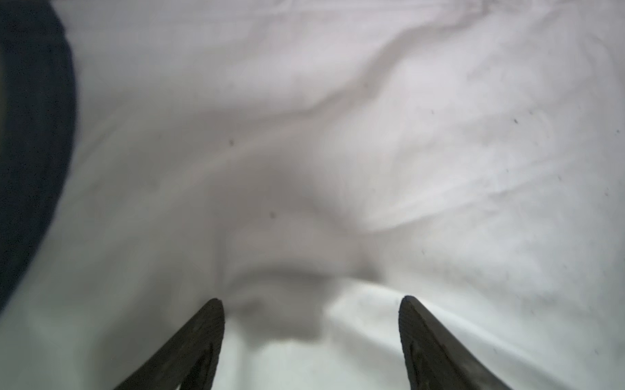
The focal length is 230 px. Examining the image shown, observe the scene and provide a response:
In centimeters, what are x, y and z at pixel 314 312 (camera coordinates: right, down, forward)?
(0.1, 5.7, 12.2)

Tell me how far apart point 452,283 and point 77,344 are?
0.613ft

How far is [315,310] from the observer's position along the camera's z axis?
0.122 m

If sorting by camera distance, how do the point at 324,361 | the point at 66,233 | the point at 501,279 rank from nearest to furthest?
the point at 66,233 → the point at 324,361 → the point at 501,279

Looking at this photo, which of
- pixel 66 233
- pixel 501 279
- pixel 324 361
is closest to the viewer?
pixel 66 233

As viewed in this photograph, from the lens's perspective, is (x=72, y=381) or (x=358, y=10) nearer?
(x=72, y=381)

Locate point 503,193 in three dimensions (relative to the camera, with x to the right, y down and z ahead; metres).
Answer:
(0.127, -0.001, 0.154)

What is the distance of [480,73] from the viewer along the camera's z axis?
0.148 meters

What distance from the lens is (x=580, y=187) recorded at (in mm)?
178

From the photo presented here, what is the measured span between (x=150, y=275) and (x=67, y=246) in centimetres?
3.2

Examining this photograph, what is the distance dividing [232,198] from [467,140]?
14.5 centimetres

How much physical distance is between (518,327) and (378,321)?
10.6 centimetres

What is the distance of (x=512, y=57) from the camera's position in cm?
15.7

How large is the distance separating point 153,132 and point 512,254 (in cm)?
22.1

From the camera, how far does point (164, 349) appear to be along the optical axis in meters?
0.071

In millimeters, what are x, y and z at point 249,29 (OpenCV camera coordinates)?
(-31, -76, 109)

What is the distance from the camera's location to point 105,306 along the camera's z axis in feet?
0.316

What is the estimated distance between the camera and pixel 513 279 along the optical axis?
15.6cm

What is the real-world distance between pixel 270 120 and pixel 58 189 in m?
0.089

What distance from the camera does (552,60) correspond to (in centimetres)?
17.0

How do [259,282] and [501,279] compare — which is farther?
[501,279]

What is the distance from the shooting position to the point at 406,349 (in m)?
0.090

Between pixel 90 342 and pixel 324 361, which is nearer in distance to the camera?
pixel 90 342
